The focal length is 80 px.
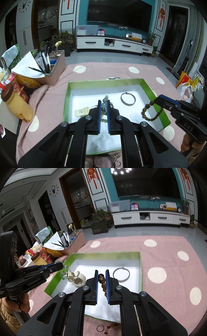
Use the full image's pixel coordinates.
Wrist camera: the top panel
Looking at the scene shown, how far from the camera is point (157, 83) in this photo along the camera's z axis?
400 millimetres

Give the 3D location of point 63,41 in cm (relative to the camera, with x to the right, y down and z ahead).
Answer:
(-89.0, -90.9, 146.6)

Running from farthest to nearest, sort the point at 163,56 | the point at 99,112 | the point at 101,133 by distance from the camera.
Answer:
the point at 163,56
the point at 101,133
the point at 99,112

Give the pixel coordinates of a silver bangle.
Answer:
(128, 99)

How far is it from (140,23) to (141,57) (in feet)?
3.221

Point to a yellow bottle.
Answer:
(17,104)

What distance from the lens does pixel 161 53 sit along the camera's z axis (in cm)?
222.4

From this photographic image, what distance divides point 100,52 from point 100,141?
69.74 inches

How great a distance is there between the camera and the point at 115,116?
84mm

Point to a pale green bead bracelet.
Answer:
(104, 105)

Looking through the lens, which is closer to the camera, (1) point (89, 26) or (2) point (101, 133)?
(2) point (101, 133)

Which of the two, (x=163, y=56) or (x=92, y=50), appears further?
(x=163, y=56)

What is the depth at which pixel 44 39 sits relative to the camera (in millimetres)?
2105

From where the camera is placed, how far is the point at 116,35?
1.799 meters

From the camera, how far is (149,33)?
1.739 metres

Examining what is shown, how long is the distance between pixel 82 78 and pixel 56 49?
18.3 cm

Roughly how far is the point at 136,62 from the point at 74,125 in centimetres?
181.4

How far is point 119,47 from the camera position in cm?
172.2

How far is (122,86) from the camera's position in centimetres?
29.5

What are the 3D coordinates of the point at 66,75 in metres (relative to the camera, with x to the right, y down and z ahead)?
(-0.186, -0.034, 0.368)

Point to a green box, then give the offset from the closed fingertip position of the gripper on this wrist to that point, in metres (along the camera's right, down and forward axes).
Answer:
(147, 87), offset (0.164, -0.014, 0.131)
